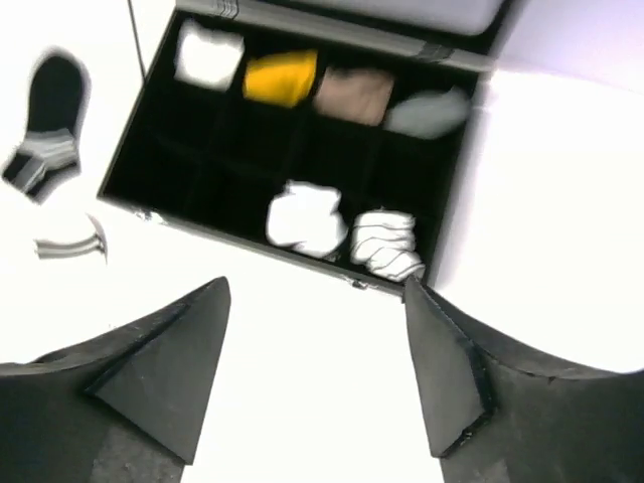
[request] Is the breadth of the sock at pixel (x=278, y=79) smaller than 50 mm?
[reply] no
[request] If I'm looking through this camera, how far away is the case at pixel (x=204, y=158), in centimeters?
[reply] 44.1 cm
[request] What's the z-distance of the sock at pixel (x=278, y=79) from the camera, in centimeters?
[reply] 45.4 cm
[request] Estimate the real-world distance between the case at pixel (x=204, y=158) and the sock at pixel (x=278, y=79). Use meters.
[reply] 0.124 m
